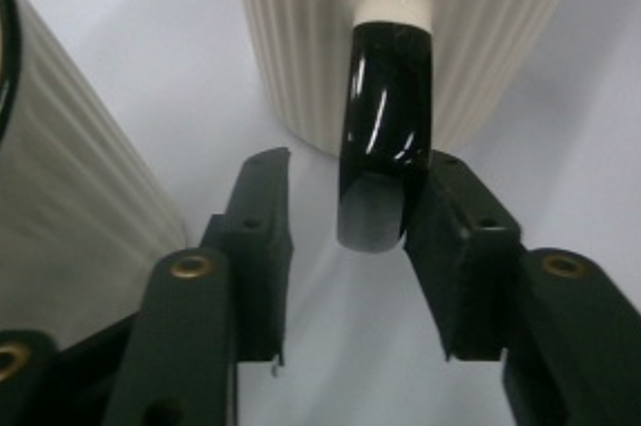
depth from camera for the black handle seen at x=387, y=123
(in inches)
Around 2.9 in.
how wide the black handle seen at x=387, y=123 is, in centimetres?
1.3 cm, roughly.
